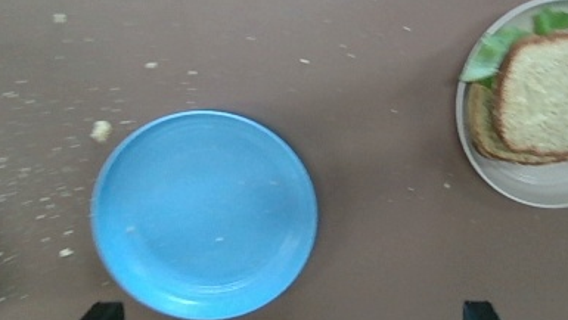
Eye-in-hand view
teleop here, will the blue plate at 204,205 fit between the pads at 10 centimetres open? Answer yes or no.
no
